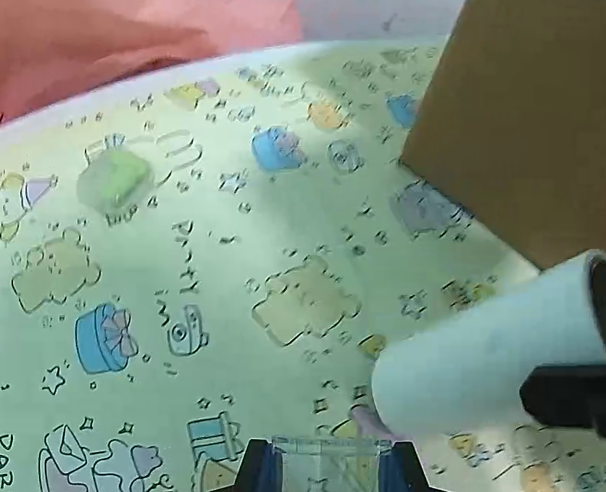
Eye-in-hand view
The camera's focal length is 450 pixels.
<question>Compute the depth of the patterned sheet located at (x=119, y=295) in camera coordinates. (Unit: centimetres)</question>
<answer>about 19.6 centimetres</answer>
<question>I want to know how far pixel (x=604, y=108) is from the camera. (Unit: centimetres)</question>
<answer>about 16.6 centimetres</answer>
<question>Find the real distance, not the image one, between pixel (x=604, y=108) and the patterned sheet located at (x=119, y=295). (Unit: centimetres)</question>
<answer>about 24.3 centimetres</answer>
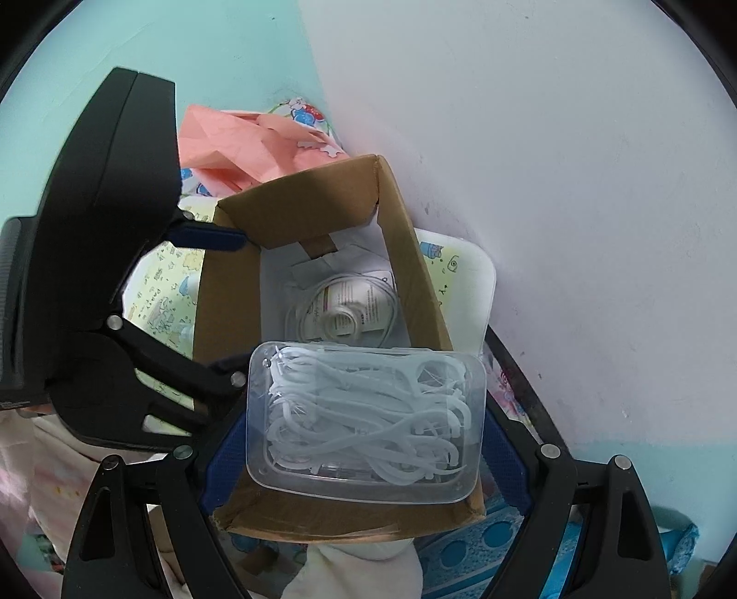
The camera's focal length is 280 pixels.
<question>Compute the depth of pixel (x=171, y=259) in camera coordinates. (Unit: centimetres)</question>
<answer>about 35.5 centimetres</answer>
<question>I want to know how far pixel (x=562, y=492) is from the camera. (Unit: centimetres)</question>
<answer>about 5.0 centimetres</answer>
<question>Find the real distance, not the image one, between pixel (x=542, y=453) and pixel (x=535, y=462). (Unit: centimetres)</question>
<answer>about 0.4 centimetres</answer>
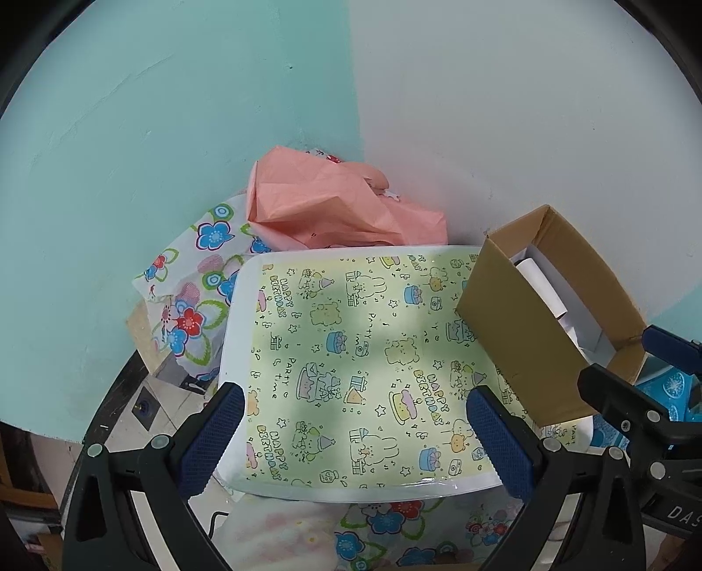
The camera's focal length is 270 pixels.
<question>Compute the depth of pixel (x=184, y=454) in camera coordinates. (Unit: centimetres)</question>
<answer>about 6.1 centimetres</answer>
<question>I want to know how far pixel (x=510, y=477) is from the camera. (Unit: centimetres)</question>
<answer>about 6.2 centimetres</answer>
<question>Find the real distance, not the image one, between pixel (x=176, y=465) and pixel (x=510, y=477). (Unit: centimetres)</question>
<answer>about 10.5 centimetres</answer>
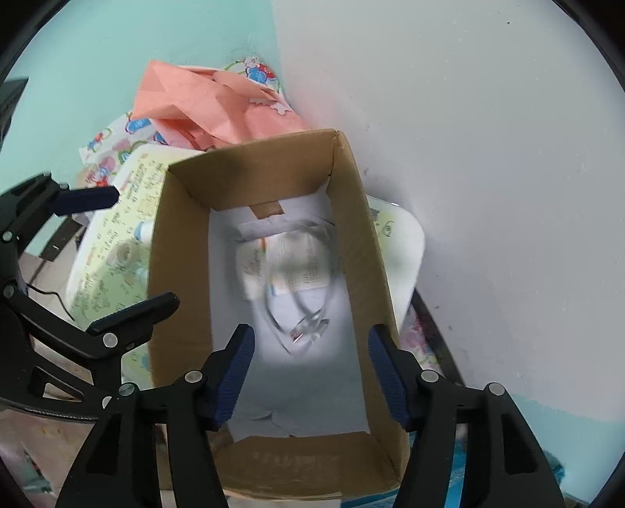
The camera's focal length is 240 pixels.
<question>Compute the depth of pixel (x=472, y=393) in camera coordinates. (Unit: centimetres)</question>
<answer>about 6.1 centimetres</answer>
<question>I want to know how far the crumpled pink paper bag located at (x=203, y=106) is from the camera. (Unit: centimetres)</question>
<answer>about 24.1 centimetres</answer>
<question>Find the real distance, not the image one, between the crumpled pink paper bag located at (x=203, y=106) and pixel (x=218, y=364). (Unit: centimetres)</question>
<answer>about 30.9 centimetres</answer>
